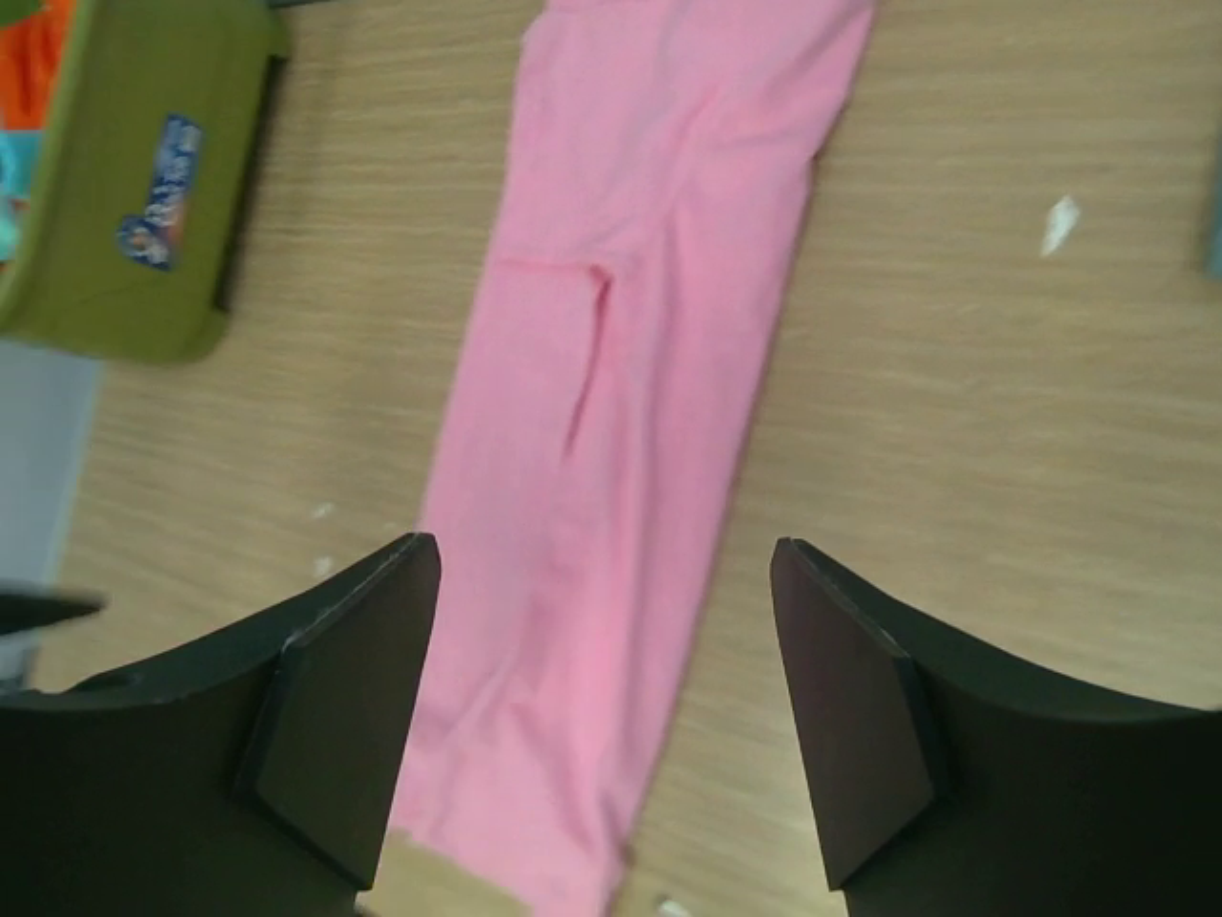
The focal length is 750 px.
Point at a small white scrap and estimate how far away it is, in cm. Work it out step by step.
Location: (1062, 218)
Endpoints: (1040, 250), (1074, 201)
Apparent size = √((1074 - 1040)² + (250 - 201)²) = 60 px
Physical size ≈ 3.0 cm
Distance = focal length · physical size / apparent size = 750 · 3.0 / 60 = 37.5 cm
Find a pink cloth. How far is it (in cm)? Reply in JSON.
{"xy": [673, 119], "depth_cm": 49.0}
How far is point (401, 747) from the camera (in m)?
0.122
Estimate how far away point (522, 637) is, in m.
0.493
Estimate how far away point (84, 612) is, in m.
0.298
